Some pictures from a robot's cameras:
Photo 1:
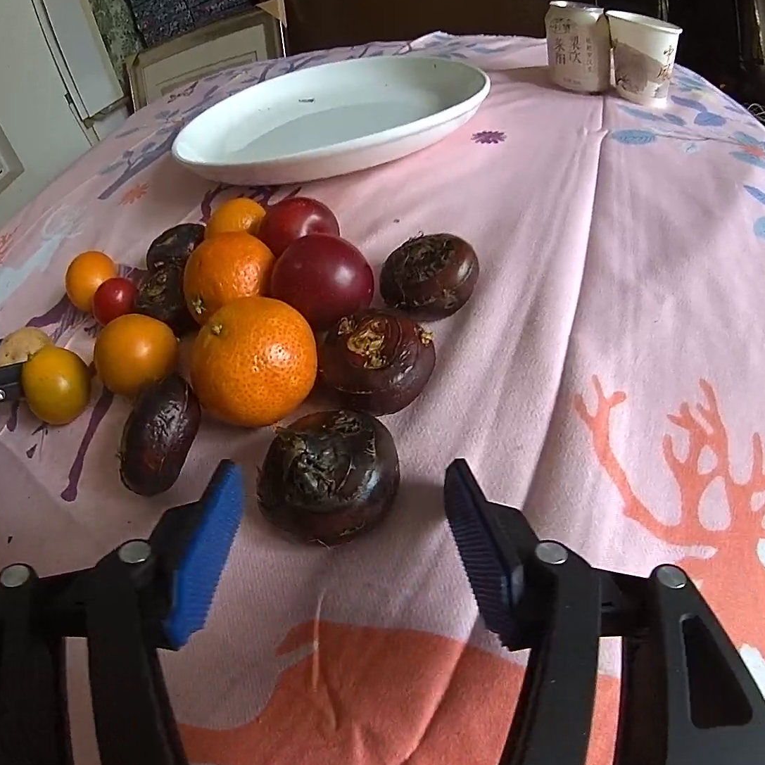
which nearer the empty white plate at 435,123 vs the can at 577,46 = empty white plate
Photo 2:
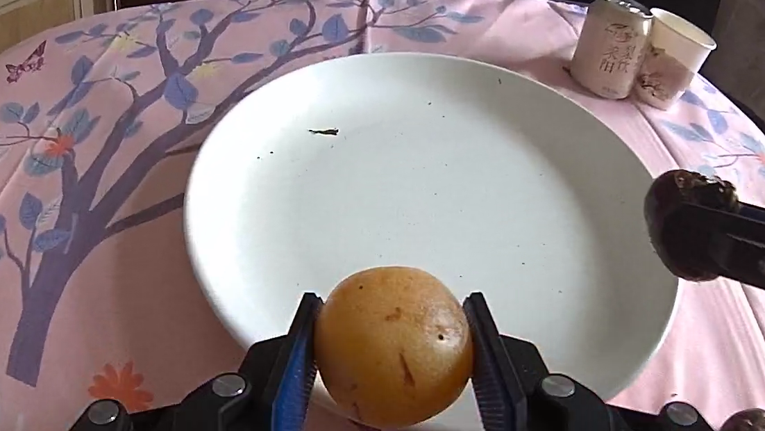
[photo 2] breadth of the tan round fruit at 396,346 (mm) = 38
